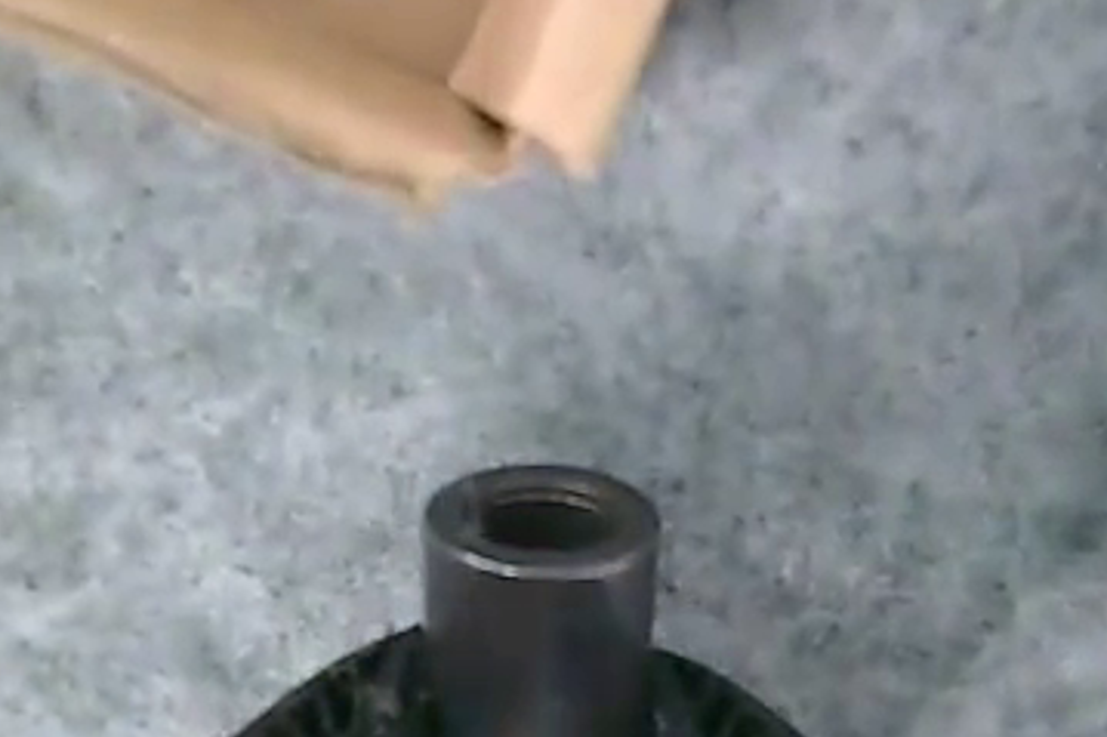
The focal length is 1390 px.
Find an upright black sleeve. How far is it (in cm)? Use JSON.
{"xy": [541, 642], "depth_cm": 10.5}
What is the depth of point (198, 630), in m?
0.12
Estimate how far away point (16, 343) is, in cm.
11.9
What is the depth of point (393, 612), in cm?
12.6
